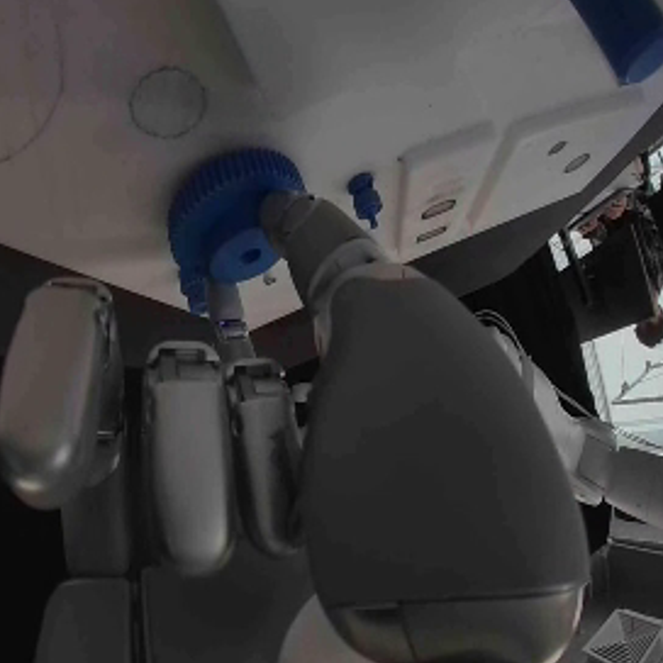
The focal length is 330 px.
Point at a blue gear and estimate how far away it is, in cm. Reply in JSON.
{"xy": [213, 220], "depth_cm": 12.8}
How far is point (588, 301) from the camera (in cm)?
121.3
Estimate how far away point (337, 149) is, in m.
0.13
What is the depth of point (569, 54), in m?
0.10
